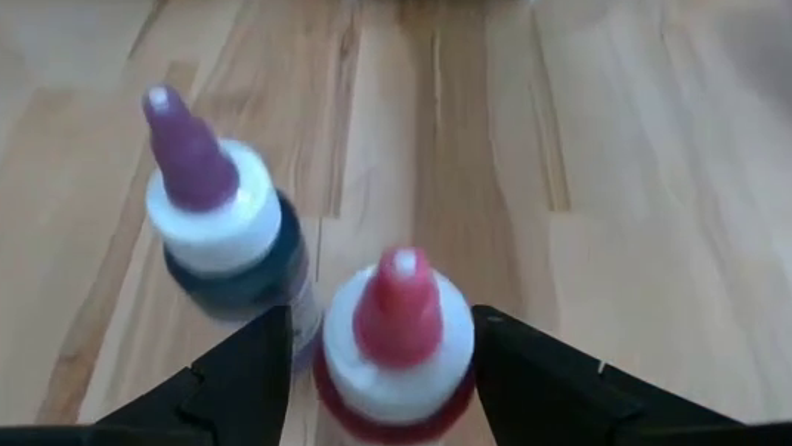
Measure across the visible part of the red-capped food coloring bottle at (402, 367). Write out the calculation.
Physical size ≈ 3.5 cm
Edges: (334, 296), (454, 421)
Size in the image = √((454 - 334)² + (421 - 296)²) = 173 px
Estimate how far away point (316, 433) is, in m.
0.165
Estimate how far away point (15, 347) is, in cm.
18.6
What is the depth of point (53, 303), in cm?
19.5
